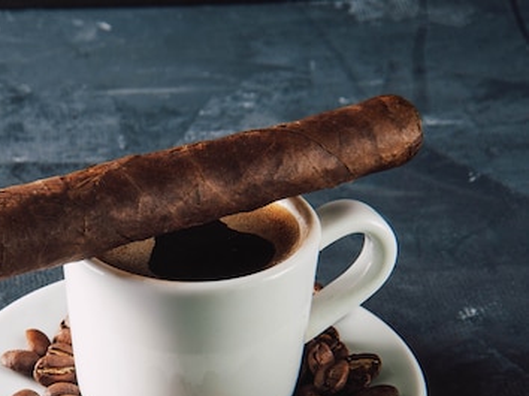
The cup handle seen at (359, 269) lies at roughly 48 cm from the camera.
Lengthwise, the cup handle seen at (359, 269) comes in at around 4 cm.
